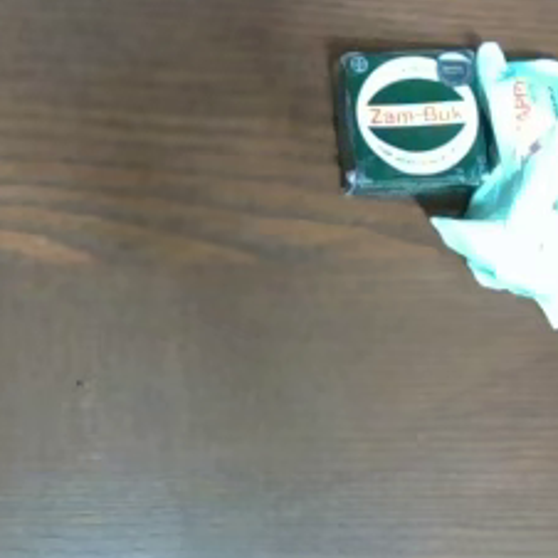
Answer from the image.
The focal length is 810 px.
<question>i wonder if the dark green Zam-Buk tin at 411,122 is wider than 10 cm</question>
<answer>nope</answer>
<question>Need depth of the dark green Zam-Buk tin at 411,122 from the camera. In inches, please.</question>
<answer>About 14.2 in.</answer>
